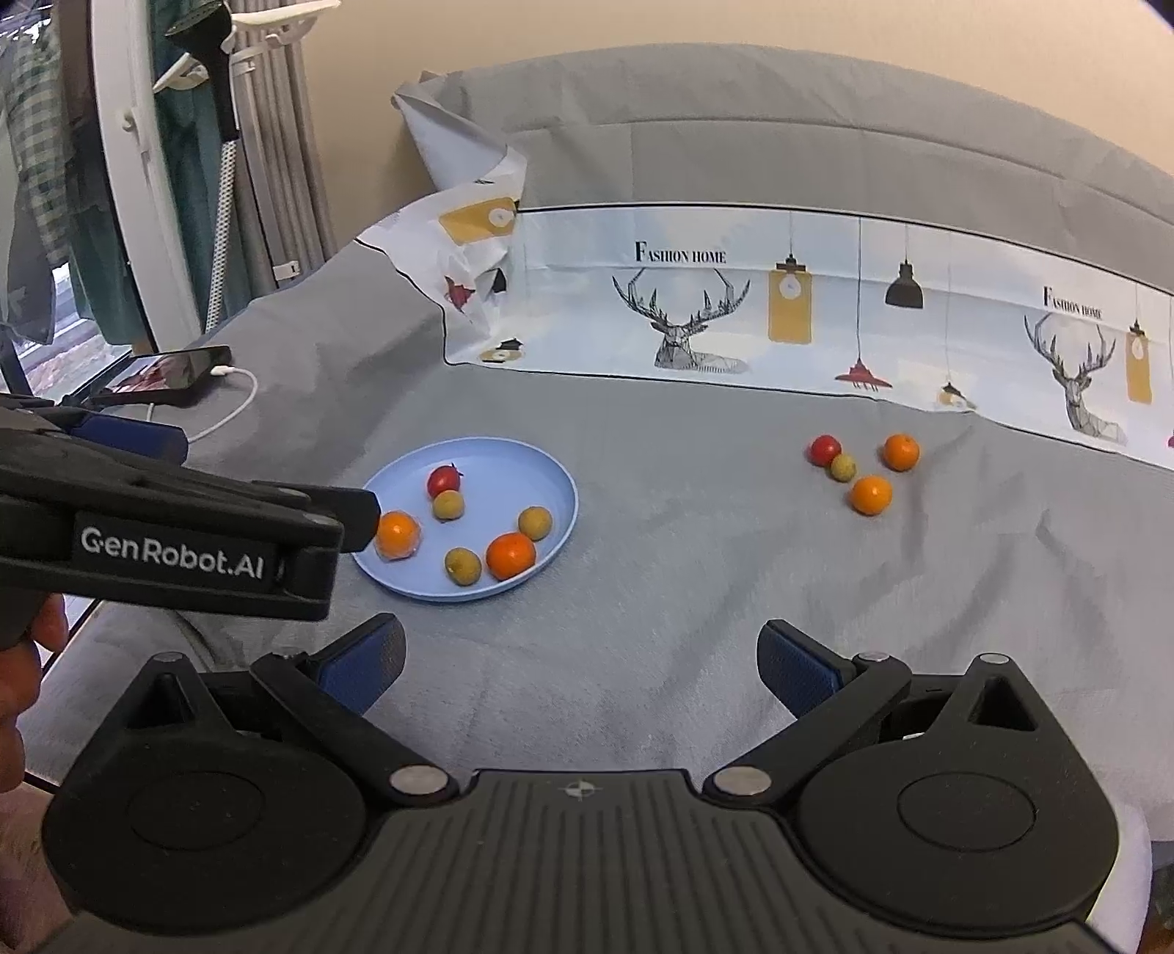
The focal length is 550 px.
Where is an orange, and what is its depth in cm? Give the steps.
Location: (511, 555)
Edges: (487, 567), (532, 542)
Apparent span = √((532 − 487)² + (567 − 542)²) = 51 px
Physical span ≈ 3.9 cm
Distance = focal length × physical span ÷ apparent span = 550 × 3.9 ÷ 51 = 42.1 cm
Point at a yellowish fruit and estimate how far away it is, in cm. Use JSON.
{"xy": [536, 521], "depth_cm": 43.4}
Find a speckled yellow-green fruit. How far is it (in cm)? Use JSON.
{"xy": [841, 468], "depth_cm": 48.0}
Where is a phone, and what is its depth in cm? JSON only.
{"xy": [177, 379], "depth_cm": 36.2}
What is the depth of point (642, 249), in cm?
71.1
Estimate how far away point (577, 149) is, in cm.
66.1
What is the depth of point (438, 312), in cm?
64.1
